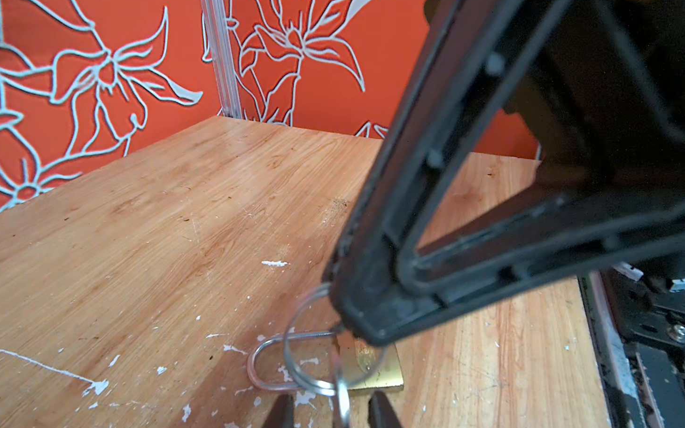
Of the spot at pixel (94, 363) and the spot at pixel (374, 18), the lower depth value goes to the spot at pixel (94, 363).
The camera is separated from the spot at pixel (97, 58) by 533 mm.
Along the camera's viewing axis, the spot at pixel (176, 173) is 522 mm out.
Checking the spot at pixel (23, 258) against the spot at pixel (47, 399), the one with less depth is the spot at pixel (47, 399).
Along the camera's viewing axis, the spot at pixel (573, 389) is 234 mm out.
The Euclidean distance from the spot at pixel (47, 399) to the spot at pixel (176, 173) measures 361 mm.
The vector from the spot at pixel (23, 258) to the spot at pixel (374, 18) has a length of 642 mm.
